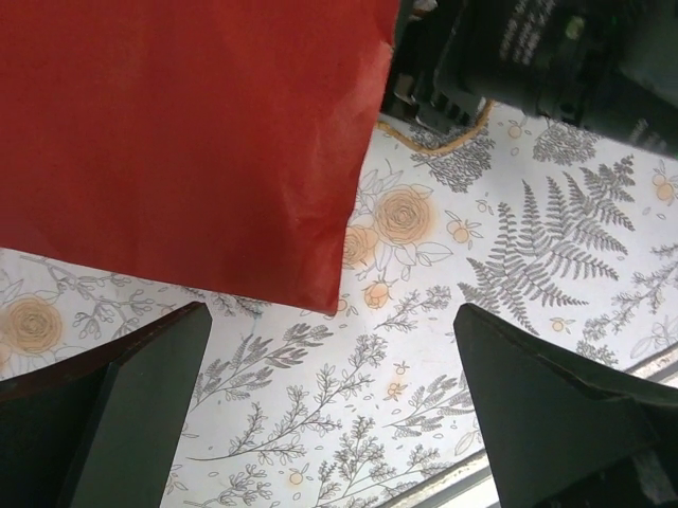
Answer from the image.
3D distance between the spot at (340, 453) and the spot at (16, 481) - 259 millimeters.
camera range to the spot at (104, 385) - 84 millimeters.
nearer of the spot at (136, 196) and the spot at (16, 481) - The spot at (16, 481).
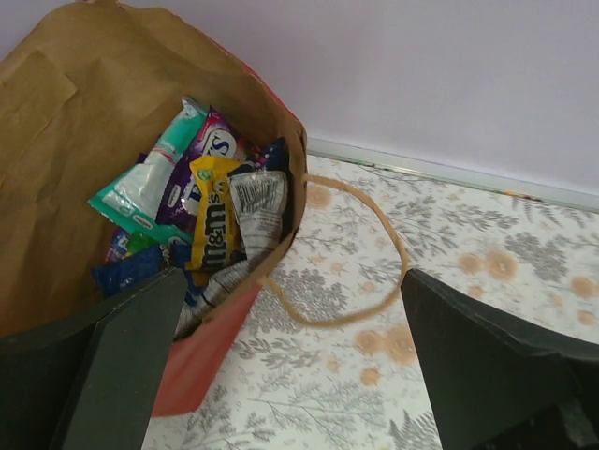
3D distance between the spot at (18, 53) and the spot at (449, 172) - 503 millimeters.
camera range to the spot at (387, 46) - 377 millimeters.
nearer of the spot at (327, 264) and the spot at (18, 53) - The spot at (18, 53).
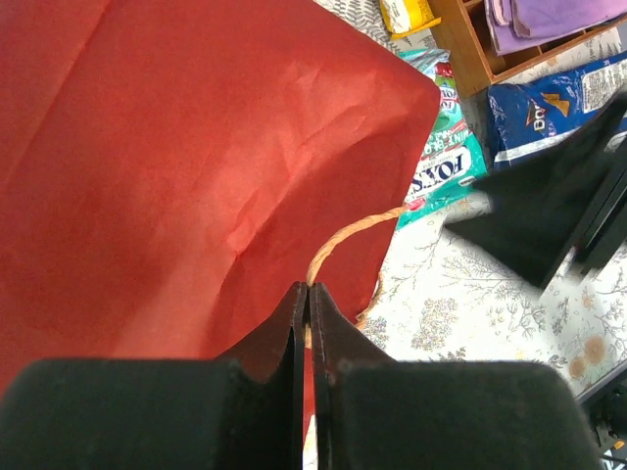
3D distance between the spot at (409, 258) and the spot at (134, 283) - 292 millimeters.
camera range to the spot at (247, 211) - 234 millimeters.
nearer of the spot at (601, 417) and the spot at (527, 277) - The spot at (527, 277).
